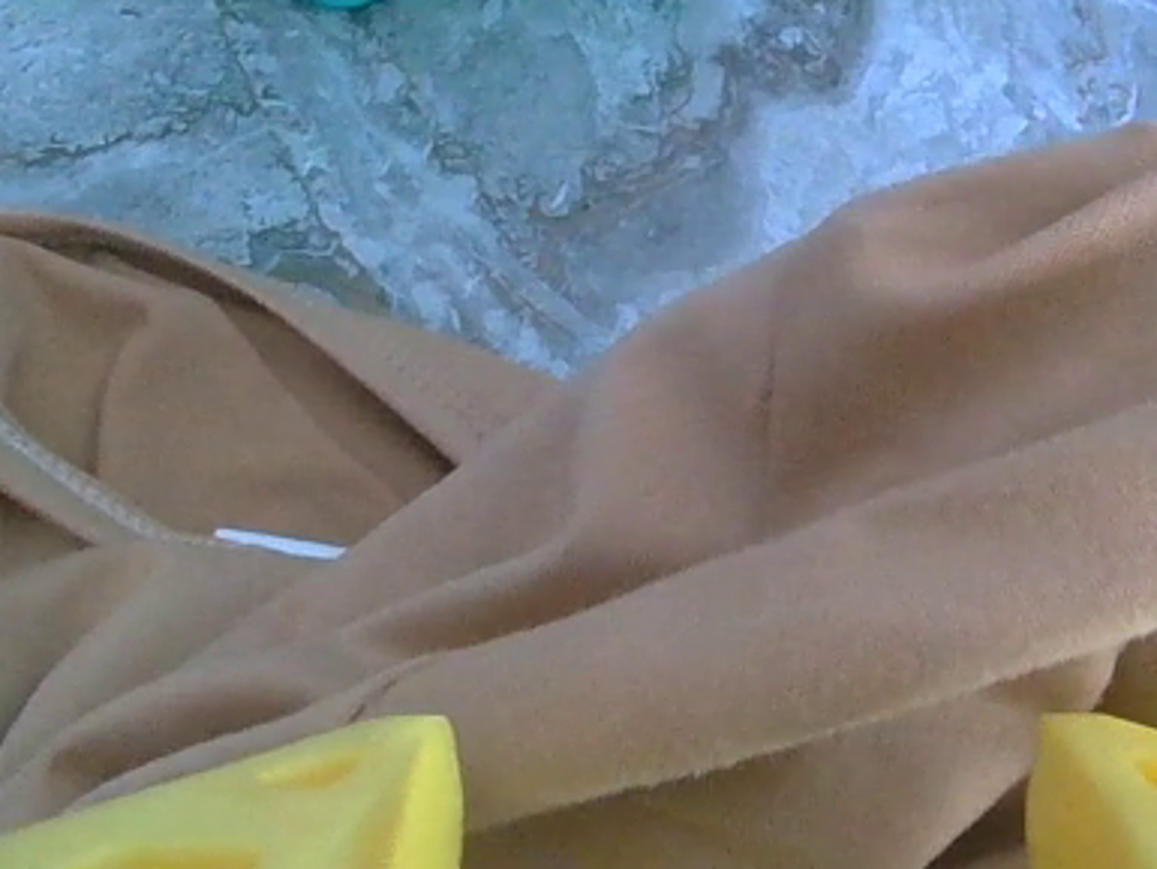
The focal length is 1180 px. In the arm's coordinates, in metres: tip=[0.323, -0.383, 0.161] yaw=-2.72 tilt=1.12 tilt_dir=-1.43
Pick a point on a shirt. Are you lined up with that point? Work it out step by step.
Shirt: pixel (954, 488)
Spot straight below the gripper: (743, 782)
Gap right in the image: about 0.009 m
Gap up in the image: about 0.020 m
Image right, in the arm's axes = (cos(yaw), sin(yaw)) = (cos(-2.72), sin(-2.72)) = (-0.912, -0.409)
Image up, in the arm's axes = (-sin(yaw), cos(yaw)) = (0.409, -0.912)
Move = gap right * image right + gap up * image up = 0.009 * (-0.912, -0.409) + 0.020 * (0.409, -0.912) = (0.000, -0.022) m
New position = tip + move = (0.323, -0.383) + (0.000, -0.022) = (0.323, -0.405) m
Distance to move = sqrt(0.000^2 + (-0.022)^2) = 0.022 m
Lined up (within 0.02 m)? 0.022 >= 0.02, so no
